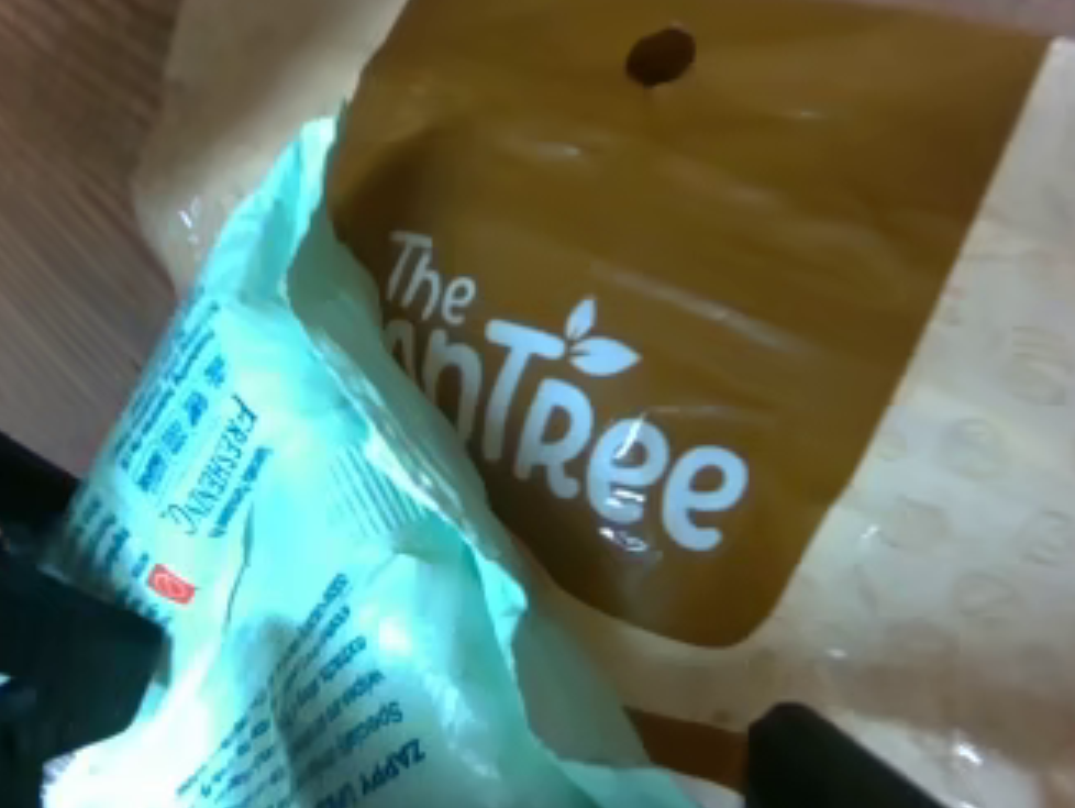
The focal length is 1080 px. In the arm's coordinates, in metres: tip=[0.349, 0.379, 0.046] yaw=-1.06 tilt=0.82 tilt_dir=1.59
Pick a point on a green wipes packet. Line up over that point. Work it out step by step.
Green wipes packet: pixel (377, 793)
Going straight down, the gripper lands at: (422, 754)
Error right in the picture ≈ -0.005 m
Error up in the picture ≈ -0.005 m
Picture right, in the arm's axes = (cos(yaw), sin(yaw)) = (cos(-1.06), sin(-1.06)) = (0.489, -0.872)
Picture up, in the arm's axes = (-sin(yaw), cos(yaw)) = (0.872, 0.489)
Move = error right × picture right + error up × picture up = -0.005 × (0.489, -0.872) + (-0.005) × (0.872, 0.489) = (-0.007, 0.002) m
New position = tip + move = (0.349, 0.379) + (-0.007, 0.002) = (0.342, 0.381) m
Length of the move = √((-0.007)² + 0.002²) = 0.007 m
Lined up before moving (within 0.02 m)? 0.007 < 0.02, so yes
